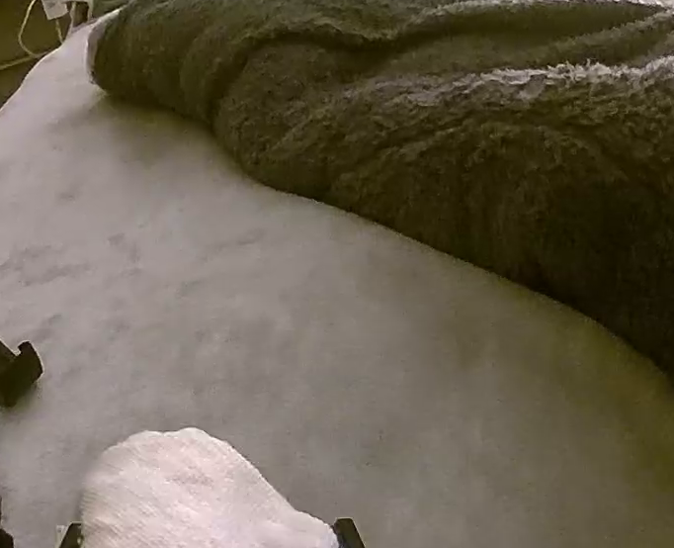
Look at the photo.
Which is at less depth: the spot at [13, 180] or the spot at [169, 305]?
the spot at [169, 305]
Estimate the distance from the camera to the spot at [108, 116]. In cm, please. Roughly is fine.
roughly 48 cm
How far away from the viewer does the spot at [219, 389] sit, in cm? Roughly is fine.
roughly 20 cm
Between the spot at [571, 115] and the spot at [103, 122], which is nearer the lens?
the spot at [571, 115]
